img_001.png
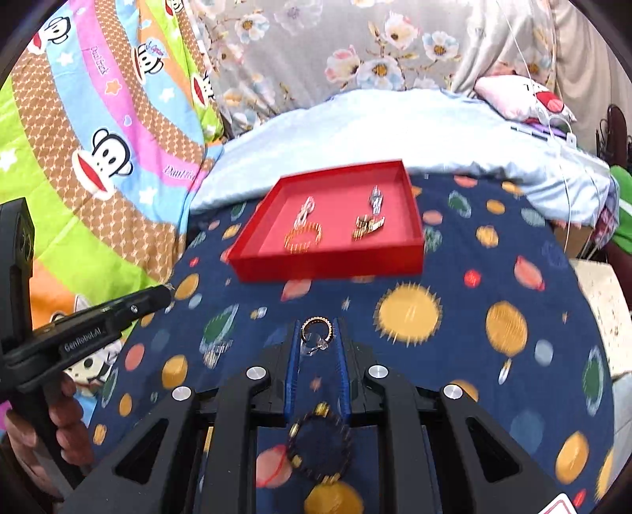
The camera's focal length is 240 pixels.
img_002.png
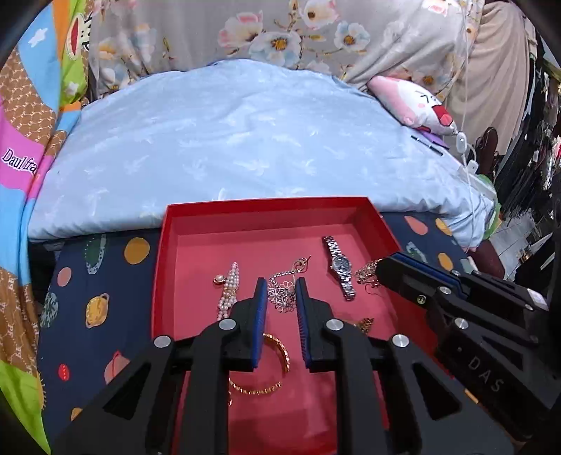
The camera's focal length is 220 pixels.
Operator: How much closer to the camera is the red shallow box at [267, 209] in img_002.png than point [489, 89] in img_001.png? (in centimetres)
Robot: 37.6
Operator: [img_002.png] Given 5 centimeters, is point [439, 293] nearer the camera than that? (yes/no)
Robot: No.
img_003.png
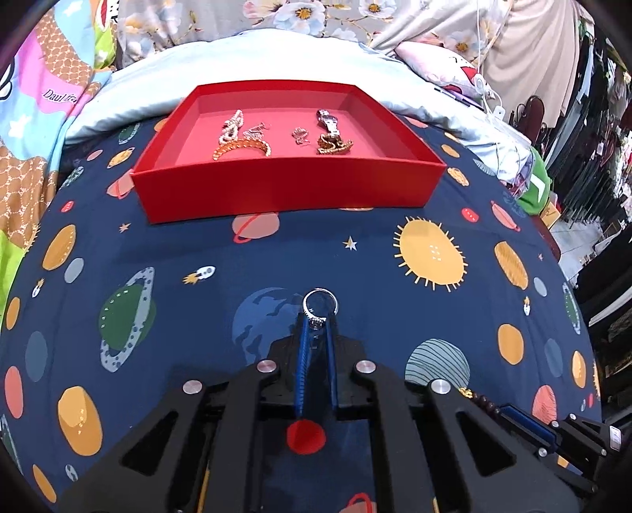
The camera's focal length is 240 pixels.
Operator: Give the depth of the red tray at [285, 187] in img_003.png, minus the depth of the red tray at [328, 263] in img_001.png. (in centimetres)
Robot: -11.3
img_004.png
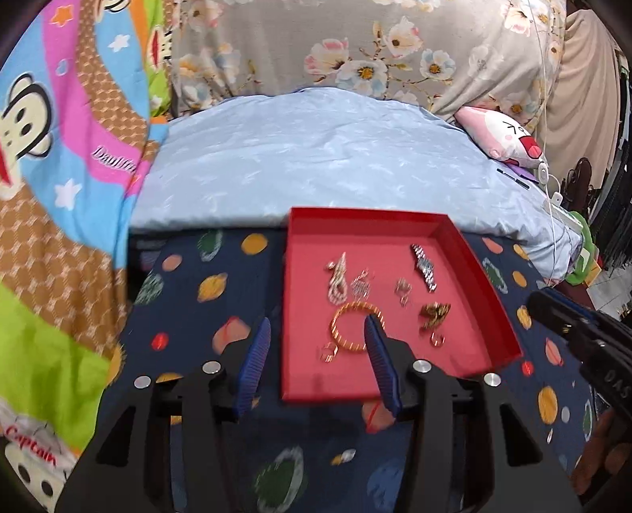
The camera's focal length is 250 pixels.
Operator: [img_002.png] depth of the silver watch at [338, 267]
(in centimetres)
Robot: 22.9
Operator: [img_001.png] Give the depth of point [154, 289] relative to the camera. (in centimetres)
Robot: 15.9
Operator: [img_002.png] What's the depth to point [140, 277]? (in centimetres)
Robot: 19.3
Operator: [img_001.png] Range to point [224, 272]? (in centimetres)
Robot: 36.7
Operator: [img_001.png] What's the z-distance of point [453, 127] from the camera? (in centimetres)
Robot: 54.2
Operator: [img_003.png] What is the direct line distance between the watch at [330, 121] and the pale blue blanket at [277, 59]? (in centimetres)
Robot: 38.3
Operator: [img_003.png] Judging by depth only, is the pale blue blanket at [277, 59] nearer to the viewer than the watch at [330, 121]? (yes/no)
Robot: No.
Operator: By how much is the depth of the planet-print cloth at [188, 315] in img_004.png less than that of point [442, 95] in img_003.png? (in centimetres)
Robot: 32.2
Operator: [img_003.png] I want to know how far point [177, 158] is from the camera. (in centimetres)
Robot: 21.1
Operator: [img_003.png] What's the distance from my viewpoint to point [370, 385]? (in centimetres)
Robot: 7.0
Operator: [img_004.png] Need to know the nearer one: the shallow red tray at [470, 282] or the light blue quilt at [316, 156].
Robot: shallow red tray
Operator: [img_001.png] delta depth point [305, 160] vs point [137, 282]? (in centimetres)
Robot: 12.1
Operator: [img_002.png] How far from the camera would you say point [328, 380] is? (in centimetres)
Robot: 15.4
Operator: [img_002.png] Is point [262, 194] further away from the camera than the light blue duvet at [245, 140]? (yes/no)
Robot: No.
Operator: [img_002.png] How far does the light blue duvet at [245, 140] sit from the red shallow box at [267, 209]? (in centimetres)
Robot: 16.6
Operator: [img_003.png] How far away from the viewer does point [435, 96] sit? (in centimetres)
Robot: 49.3
